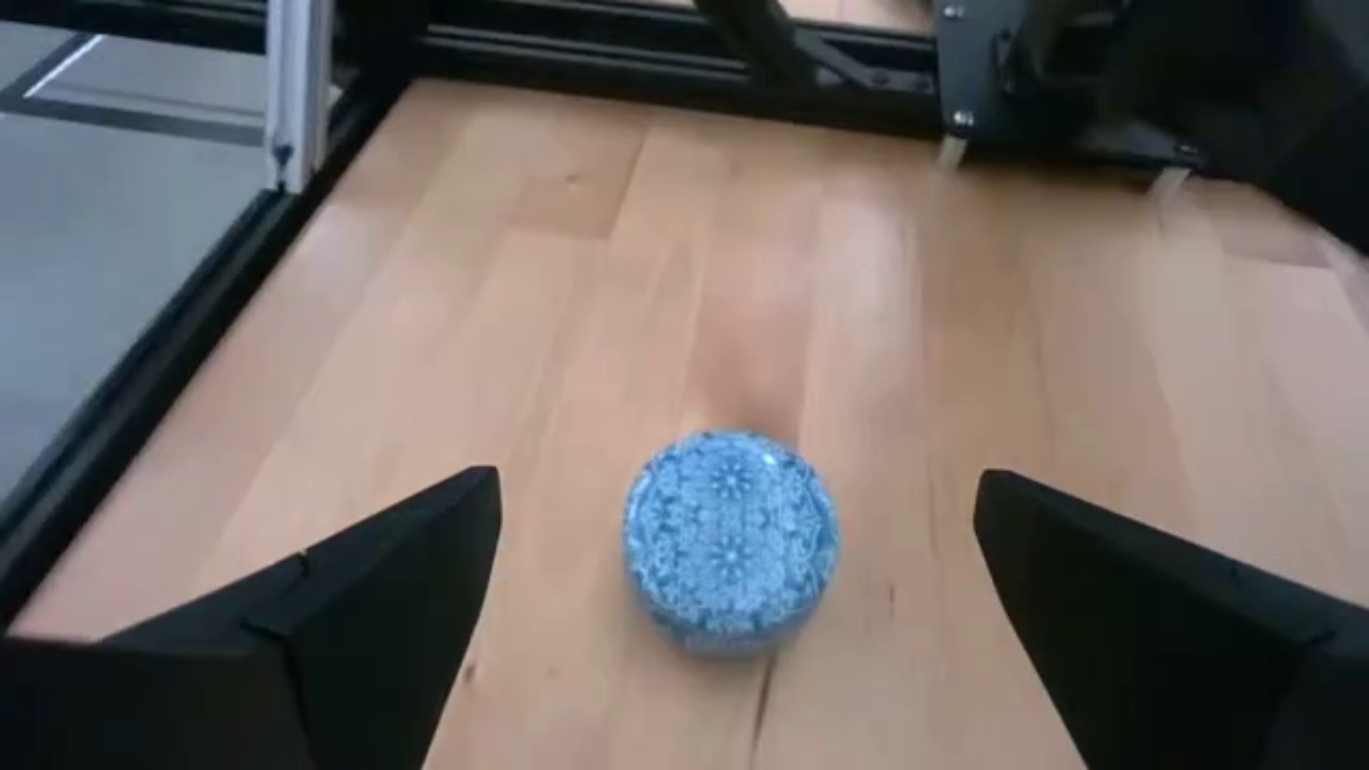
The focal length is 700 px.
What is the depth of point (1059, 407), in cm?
27.0
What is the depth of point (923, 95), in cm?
35.0
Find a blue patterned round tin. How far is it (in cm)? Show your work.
Position in the image: (728, 533)
Opposite edges: (731, 430), (731, 655)
Size in pixels = 655 - 430 = 225 px
Real size: about 6.4 cm
Depth = focal length * real size / size in pixels = 700 * 6.4 / 225 = 19.9 cm
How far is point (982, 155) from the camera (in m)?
0.36
